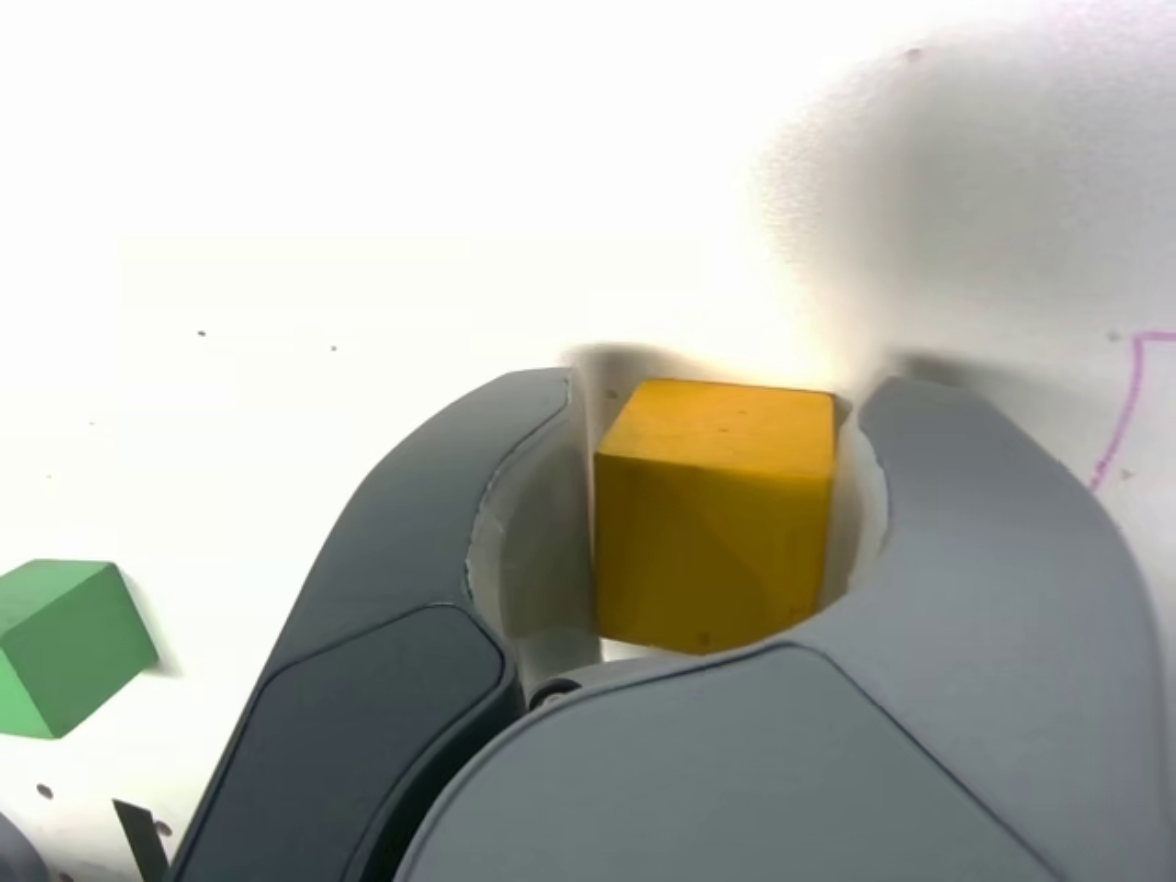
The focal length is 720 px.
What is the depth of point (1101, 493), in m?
0.142
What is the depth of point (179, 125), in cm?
16.5
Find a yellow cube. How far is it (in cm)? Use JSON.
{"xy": [713, 511], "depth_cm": 12.3}
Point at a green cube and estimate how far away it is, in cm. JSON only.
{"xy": [67, 644], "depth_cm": 22.1}
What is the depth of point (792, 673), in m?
0.063
